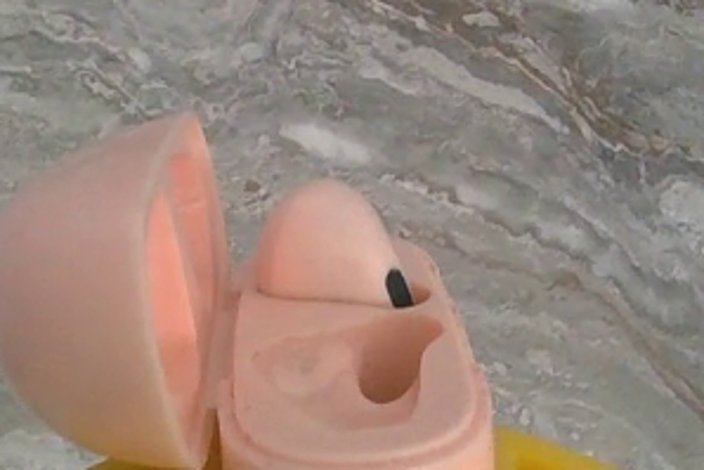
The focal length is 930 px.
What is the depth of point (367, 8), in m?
0.367
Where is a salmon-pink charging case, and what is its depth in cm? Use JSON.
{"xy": [336, 371], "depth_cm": 7.3}
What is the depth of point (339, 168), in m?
0.324
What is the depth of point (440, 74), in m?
0.361
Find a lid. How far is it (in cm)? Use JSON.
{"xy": [105, 270], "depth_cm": 6.4}
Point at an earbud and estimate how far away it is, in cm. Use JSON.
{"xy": [324, 242], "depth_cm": 8.4}
